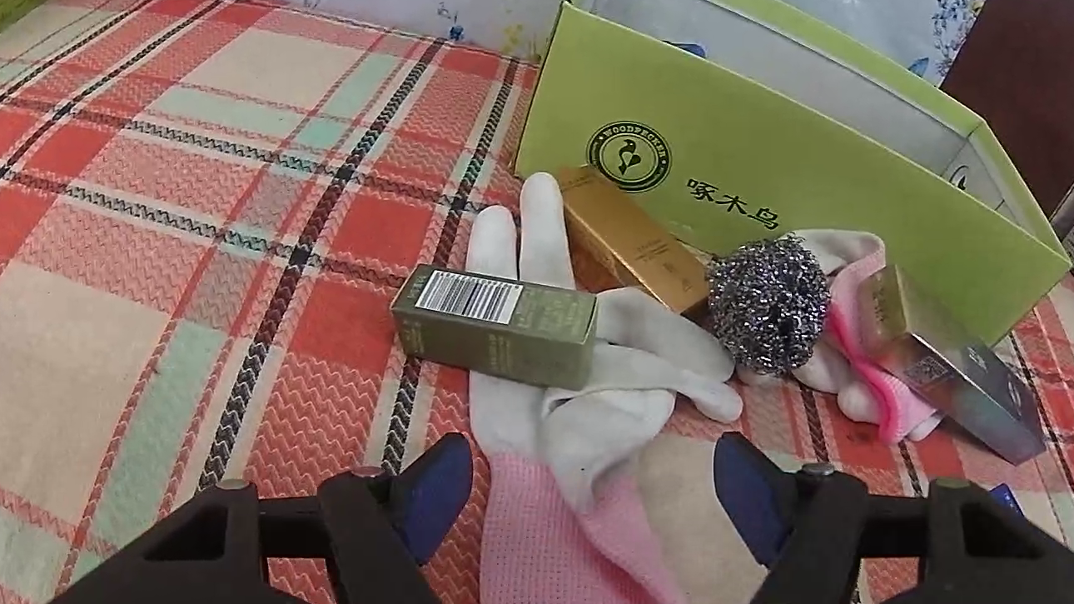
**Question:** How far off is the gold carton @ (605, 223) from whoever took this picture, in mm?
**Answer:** roughly 239 millimeters

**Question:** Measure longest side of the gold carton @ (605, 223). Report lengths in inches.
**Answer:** roughly 3.0 inches

